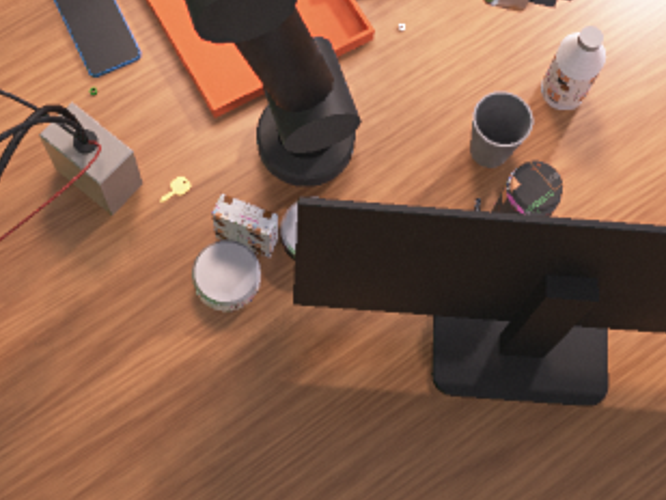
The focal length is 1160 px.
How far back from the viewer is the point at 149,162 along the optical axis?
152.2 centimetres

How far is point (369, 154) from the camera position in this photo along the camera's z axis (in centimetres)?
153.9

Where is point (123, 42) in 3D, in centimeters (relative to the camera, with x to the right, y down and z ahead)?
(-28.5, -28.3, 156.4)

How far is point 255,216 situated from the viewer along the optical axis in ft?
4.63

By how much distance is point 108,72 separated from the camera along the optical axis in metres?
1.55

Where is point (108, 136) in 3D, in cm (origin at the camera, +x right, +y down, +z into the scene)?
(-27.3, -13.8, 140.6)

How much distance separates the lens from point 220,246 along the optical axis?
1.46 meters

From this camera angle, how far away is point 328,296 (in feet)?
4.43

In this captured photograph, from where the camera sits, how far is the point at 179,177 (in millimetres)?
1514

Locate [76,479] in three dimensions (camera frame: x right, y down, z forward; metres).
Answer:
(-0.303, 0.270, 1.397)

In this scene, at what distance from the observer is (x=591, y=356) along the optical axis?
1.46m

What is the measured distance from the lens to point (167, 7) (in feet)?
5.21
